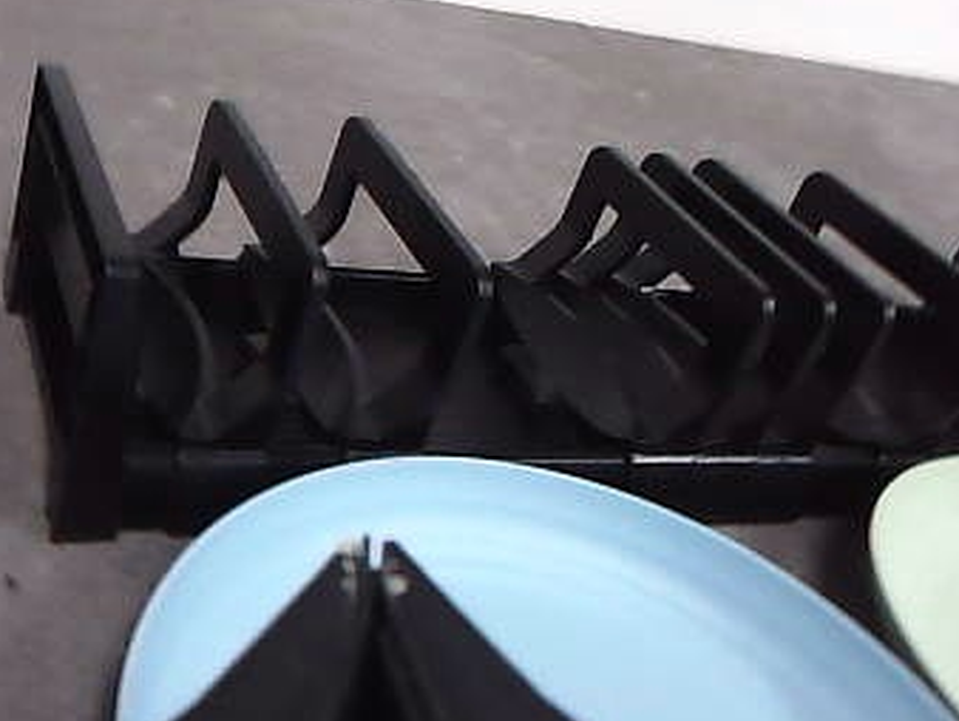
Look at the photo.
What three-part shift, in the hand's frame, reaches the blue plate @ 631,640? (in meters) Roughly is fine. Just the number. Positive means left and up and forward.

-0.07, -0.12, +0.17

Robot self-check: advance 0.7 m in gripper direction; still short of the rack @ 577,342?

nope

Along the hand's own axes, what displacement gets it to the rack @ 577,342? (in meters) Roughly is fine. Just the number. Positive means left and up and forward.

-0.07, -0.09, +0.29

